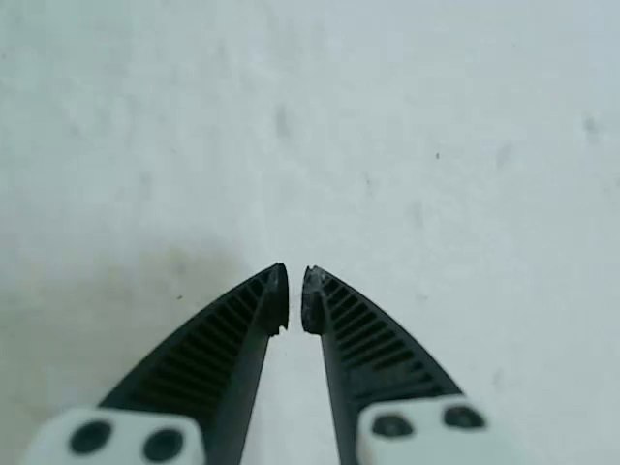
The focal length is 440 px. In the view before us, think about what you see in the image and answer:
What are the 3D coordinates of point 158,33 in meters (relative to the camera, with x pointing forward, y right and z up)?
(0.150, -0.050, 0.065)

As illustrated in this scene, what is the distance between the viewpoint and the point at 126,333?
0.439ft

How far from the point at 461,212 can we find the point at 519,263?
0.034 metres

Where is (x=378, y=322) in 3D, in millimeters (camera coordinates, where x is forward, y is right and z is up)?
(104, 17, -23)

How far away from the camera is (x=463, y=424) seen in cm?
7.4

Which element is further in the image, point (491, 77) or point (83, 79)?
point (491, 77)

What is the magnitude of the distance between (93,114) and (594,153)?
21.7cm

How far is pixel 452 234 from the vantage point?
7.01 inches

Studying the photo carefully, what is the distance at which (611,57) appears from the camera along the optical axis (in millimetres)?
225

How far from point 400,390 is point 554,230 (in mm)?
148

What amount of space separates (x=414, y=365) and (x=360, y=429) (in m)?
0.023

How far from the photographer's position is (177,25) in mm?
153

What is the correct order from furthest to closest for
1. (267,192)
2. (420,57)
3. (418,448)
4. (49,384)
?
(420,57)
(267,192)
(49,384)
(418,448)

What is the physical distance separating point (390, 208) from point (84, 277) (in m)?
0.109

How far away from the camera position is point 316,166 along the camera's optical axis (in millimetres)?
163

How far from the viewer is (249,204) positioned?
15.2 cm

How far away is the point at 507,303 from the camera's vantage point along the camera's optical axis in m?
0.182

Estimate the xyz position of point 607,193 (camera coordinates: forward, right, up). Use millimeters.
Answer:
(210, 144, 15)

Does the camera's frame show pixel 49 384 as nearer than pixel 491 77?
Yes

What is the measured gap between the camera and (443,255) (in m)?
0.175

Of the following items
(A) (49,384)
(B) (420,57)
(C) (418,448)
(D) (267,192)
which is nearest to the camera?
(C) (418,448)
